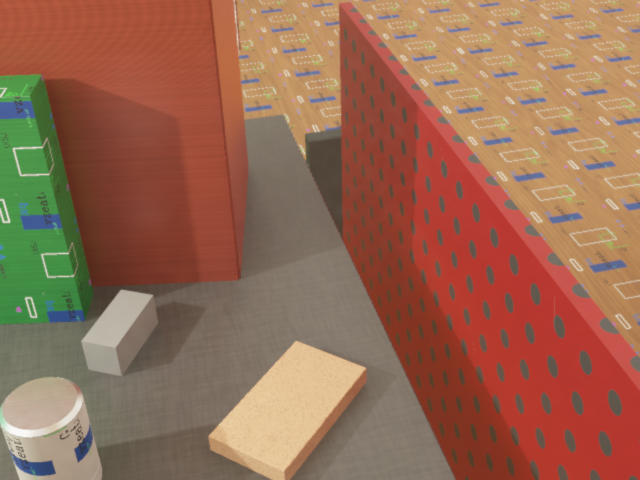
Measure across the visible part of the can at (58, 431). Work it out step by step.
Physical size ≈ 7.2 cm
Endpoints: (8, 445), (89, 423)
Size in the image = √((89 − 8)² + (445 − 423)²) = 84 px
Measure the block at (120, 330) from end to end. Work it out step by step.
Physical size ≈ 10.5 cm
Endpoints: (93, 370), (145, 294)
Size in the image = √((145 − 93)² + (370 − 294)²) = 92 px
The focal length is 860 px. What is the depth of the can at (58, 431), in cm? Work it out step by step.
Distance from the camera = focal length × physical size ÷ size in the image = 860 × 7.2 ÷ 84 = 73.7 cm
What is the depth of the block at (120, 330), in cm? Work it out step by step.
Distance from the camera = focal length × physical size ÷ size in the image = 860 × 10.5 ÷ 92 = 98.2 cm
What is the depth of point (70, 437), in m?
0.770
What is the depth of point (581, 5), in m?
4.195
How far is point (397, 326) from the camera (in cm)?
137.4
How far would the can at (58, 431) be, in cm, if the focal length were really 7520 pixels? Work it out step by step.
Distance from the camera = focal length × physical size ÷ size in the image = 7520 × 7.2 ÷ 84 = 644.6 cm
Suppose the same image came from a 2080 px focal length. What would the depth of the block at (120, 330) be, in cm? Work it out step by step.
Distance from the camera = focal length × physical size ÷ size in the image = 2080 × 10.5 ÷ 92 = 237.4 cm
